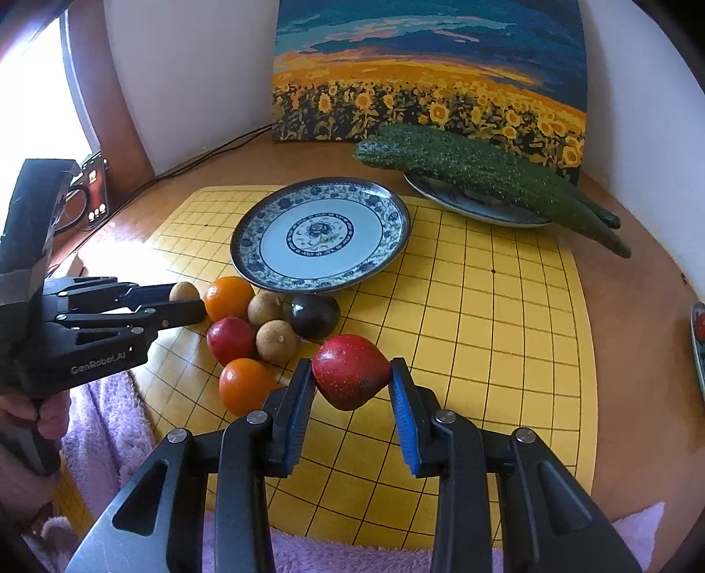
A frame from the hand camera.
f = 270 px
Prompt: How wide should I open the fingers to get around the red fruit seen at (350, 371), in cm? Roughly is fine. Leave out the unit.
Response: 3

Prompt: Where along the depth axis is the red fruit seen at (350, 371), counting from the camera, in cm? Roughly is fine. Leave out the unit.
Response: 10

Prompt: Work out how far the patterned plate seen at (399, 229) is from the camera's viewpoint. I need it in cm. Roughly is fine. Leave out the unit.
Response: 21

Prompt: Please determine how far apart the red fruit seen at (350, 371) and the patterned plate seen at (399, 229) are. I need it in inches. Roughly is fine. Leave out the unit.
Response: 5

